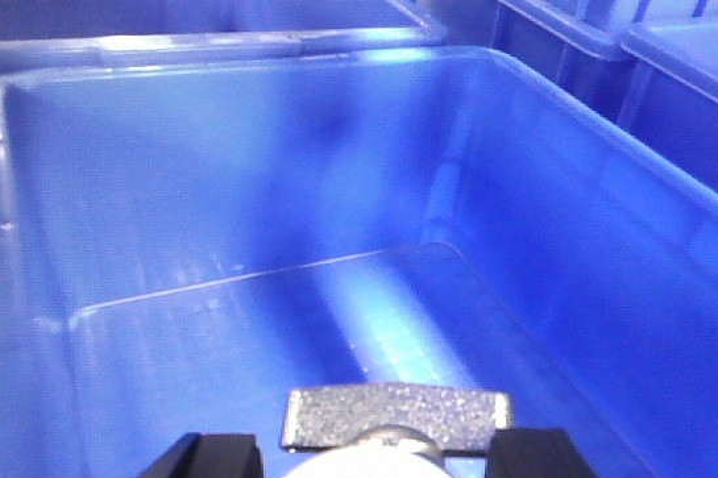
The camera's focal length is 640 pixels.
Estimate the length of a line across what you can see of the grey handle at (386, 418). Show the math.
True span ≈ 4.4 cm
Edges: (286, 414), (511, 423)
Span in pixels = √((511 - 286)² + (423 - 414)²) = 225 px
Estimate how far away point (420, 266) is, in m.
0.512
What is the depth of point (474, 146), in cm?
48.7
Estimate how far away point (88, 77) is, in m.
0.365
